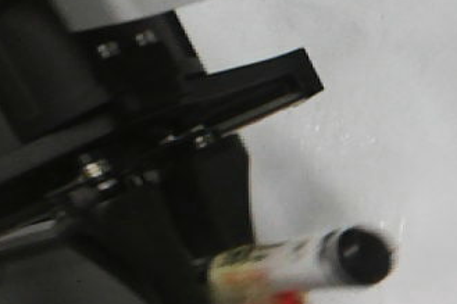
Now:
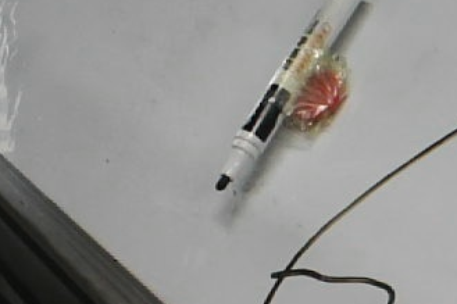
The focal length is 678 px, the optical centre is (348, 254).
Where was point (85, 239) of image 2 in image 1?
hidden
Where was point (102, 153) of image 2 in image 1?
hidden
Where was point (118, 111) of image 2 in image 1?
hidden
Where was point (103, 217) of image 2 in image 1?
hidden
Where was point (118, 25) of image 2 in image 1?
out of view
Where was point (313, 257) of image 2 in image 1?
out of view
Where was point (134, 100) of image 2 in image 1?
hidden
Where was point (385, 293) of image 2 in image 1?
out of view
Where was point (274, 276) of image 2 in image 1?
out of view
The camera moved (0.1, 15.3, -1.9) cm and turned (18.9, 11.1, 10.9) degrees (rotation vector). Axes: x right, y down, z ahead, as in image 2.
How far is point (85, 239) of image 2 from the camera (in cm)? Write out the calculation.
In image 1: hidden, so can't triangulate
Depth ≈ 37.4 cm
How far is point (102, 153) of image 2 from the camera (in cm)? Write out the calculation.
In image 1: hidden, so can't triangulate
Depth ≈ 40.2 cm
